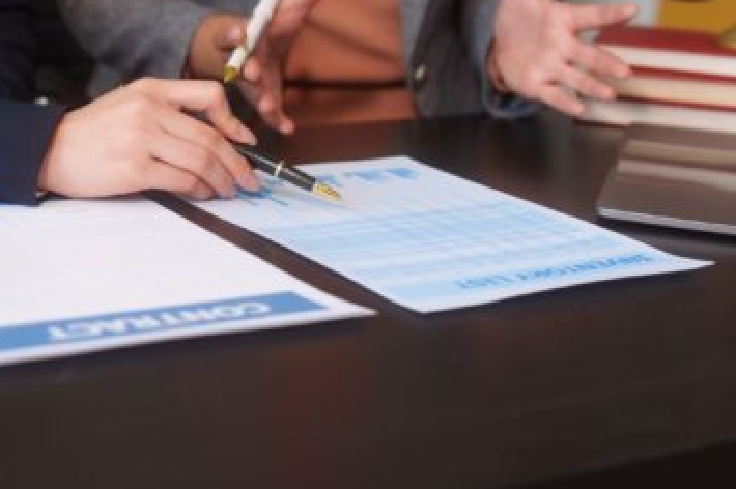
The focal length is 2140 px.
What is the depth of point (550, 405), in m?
1.002
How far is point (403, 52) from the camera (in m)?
1.746
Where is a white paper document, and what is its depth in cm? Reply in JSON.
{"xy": [69, 274], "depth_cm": 110.1}
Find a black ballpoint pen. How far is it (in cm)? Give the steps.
Location: (289, 173)
Edges: (233, 144), (341, 197)
Apparent size = √((341 - 233)² + (197 - 144)²) = 120 px
Actual size ≈ 7.1 cm
Distance = focal length × actual size / apparent size = 2140 × 7.1 / 120 = 126.6 cm
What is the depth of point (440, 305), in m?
1.095
